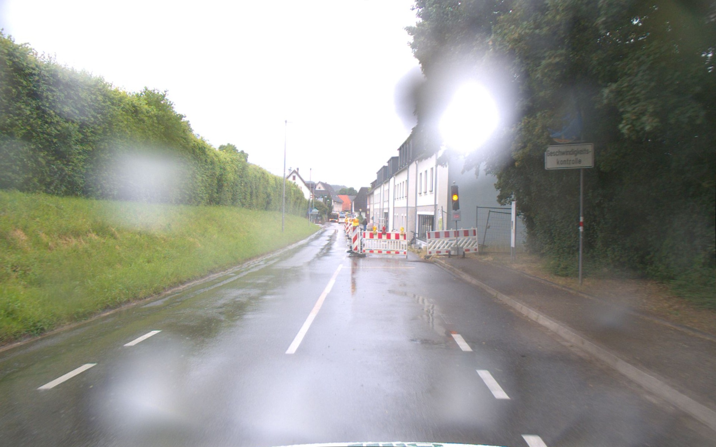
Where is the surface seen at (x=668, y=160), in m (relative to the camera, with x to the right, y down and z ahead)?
(5.78, -1.07, 11.42)

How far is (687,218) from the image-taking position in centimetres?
1074

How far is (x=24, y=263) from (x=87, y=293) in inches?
41.9

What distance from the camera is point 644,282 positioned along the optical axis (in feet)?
41.3

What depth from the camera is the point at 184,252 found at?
17996 mm

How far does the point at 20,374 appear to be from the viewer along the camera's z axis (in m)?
7.93

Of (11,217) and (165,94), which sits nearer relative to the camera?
(11,217)

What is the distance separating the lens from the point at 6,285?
28.3 ft

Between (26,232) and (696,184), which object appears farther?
(26,232)

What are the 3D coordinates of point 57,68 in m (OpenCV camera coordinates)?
(-8.19, -3.86, 16.08)

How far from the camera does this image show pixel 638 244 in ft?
45.7

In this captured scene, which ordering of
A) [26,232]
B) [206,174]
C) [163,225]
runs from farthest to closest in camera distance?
[206,174], [163,225], [26,232]

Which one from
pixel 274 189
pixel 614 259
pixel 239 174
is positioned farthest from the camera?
pixel 274 189

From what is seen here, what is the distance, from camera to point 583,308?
32.2 ft

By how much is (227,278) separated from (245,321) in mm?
10785

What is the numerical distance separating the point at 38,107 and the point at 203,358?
1167 cm

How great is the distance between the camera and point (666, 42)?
269 inches

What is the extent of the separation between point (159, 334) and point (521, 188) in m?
11.9

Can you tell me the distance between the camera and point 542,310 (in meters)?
9.57

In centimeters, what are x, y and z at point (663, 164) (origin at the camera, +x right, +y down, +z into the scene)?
(531, -94, 1066)

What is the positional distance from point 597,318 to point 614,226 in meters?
6.26

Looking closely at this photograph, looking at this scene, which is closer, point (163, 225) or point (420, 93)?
point (163, 225)

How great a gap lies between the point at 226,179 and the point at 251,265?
43.6 feet
